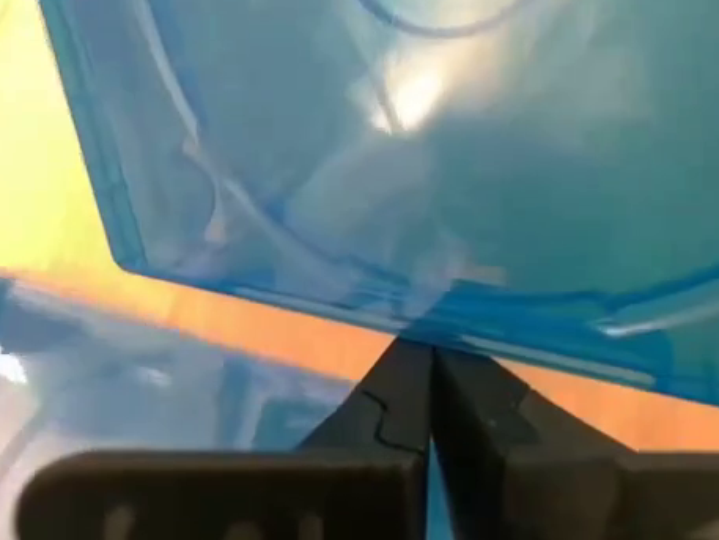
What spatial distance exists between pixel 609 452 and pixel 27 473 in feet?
0.533

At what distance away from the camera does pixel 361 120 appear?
0.532ft

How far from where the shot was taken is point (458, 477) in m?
0.074

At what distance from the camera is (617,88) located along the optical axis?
5.93 inches

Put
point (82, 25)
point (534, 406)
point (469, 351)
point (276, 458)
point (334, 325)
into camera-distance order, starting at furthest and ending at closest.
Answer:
point (82, 25) → point (334, 325) → point (469, 351) → point (534, 406) → point (276, 458)

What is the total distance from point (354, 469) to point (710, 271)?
14.0 cm

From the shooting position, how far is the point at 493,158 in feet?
0.500

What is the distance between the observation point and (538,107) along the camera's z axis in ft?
0.503

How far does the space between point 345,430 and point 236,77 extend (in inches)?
5.61

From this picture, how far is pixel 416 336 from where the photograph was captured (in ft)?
0.314

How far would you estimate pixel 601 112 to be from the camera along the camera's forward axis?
5.91 inches

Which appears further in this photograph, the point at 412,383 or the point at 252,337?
the point at 252,337

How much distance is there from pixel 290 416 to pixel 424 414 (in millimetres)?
85

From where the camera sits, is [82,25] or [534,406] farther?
[82,25]

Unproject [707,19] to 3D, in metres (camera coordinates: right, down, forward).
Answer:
(0.105, -0.076, 0.150)

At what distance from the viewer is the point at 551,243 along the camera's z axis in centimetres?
14.3

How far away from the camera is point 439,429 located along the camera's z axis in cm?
8.5

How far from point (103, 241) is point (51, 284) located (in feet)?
0.070

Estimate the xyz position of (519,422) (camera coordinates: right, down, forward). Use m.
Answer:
(0.020, 0.019, 0.064)

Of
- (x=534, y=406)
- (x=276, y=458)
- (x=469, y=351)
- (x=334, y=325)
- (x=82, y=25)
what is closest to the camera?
(x=276, y=458)

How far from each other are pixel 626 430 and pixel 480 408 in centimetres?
8.5

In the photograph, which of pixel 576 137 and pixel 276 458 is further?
pixel 576 137

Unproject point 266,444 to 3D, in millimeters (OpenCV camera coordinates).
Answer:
(-26, 49, 143)
